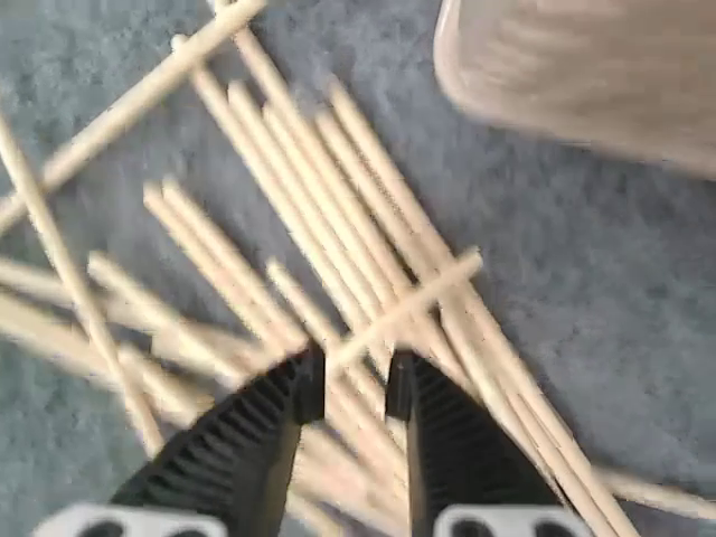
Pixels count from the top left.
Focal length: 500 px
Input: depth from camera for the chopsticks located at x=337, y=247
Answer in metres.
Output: 0.153 metres.
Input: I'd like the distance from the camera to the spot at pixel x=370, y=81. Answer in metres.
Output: 0.148 metres.
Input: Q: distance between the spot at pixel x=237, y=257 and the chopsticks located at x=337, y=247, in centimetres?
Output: 3.2 centimetres.
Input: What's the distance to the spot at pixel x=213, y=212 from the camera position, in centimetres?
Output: 15.9 centimetres.
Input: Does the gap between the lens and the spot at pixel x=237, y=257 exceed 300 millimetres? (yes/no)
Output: No.
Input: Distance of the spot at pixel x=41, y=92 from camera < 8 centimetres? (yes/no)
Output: No.
